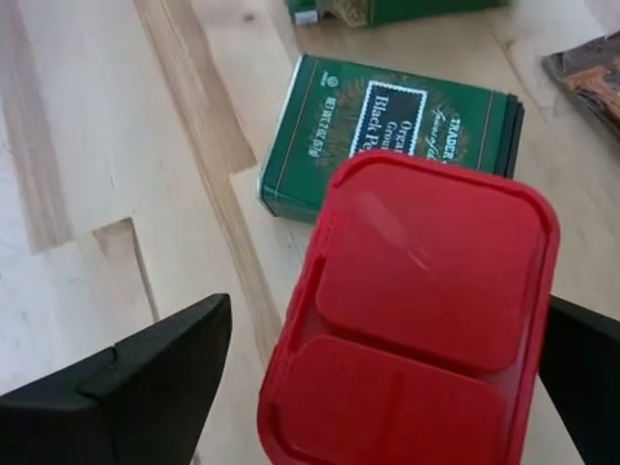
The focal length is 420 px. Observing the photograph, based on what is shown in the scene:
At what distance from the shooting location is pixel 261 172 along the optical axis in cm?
14.7

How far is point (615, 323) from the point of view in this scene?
0.080m

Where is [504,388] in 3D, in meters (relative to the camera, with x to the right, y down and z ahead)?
(0.034, 0.027, 0.071)

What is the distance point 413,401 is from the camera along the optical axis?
2.78 inches

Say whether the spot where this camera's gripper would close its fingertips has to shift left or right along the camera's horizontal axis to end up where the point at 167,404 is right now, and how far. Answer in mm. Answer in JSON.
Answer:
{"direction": "left", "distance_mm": 44}

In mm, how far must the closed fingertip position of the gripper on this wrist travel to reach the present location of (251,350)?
67

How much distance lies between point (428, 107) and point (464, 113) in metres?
0.013

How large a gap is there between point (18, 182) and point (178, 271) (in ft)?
0.285

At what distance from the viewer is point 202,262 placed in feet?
0.557

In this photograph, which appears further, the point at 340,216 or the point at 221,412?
the point at 221,412

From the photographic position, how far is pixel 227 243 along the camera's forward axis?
0.171 metres

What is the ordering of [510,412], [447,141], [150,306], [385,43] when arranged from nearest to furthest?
1. [510,412]
2. [447,141]
3. [150,306]
4. [385,43]

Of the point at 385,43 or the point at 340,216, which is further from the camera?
the point at 385,43

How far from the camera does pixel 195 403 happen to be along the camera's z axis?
0.088 m

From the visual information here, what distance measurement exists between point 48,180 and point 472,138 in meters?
0.176

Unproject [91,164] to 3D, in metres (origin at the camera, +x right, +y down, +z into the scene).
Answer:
(-0.095, -0.030, 0.189)

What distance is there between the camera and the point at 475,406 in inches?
2.73

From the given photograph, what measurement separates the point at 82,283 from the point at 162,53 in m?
0.111

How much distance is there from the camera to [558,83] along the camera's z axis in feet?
0.567

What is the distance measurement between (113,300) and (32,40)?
0.141 meters

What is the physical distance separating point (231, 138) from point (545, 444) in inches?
6.60

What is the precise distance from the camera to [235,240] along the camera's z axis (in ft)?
0.560

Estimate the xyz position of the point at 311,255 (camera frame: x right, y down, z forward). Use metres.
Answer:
(0.001, 0.005, 0.084)

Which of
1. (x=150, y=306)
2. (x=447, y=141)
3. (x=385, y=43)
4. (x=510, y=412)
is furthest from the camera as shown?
(x=385, y=43)

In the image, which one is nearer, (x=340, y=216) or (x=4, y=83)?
(x=340, y=216)

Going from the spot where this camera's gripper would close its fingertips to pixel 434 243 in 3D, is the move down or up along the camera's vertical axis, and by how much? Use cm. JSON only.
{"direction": "up", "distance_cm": 1.8}

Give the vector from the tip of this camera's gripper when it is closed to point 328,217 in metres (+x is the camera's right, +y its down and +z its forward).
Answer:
(-0.014, -0.023, -0.024)
